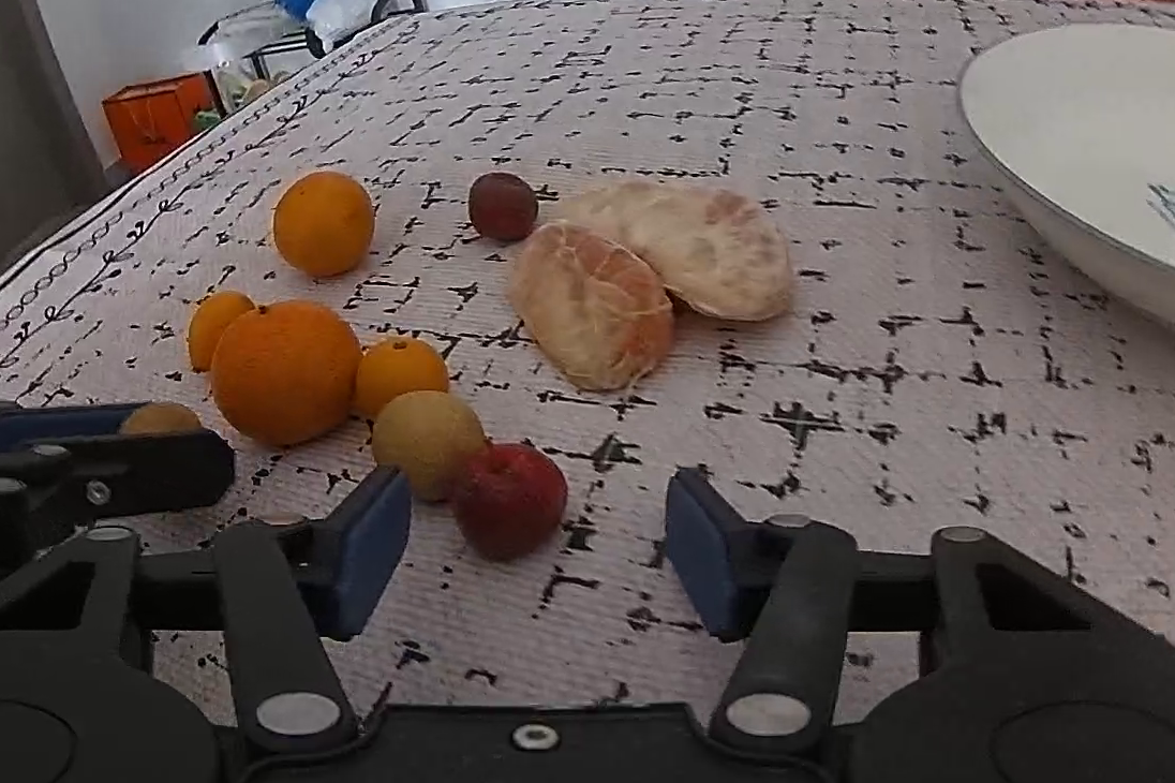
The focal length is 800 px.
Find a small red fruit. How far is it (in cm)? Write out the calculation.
Position in the image: (509, 497)
Edge pixels: (467, 538), (551, 460)
Size in pixels = √((551 - 467)² + (538 - 460)²) = 115 px
Actual size ≈ 2.5 cm
Distance = focal length × actual size / size in pixels = 800 × 2.5 / 115 = 17.4 cm
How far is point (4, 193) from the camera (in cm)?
223.2
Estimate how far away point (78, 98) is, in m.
2.395
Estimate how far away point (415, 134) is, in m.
0.368
